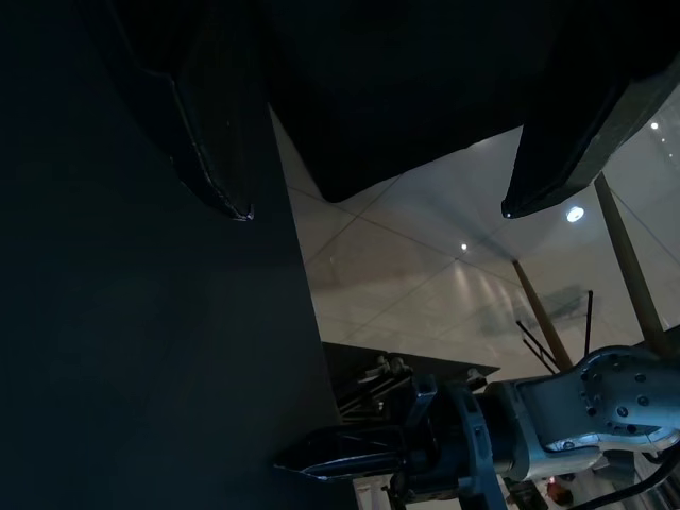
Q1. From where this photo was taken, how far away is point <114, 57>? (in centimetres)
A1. Roughly 6.5 centimetres.

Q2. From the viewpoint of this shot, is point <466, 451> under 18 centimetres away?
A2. no

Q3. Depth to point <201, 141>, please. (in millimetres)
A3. It's about 77 millimetres away.

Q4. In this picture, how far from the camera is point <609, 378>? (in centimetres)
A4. 26.5 centimetres.

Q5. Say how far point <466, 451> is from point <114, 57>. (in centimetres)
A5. The distance is about 26.6 centimetres.

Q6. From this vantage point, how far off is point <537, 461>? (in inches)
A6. I'd say 10.5 inches.

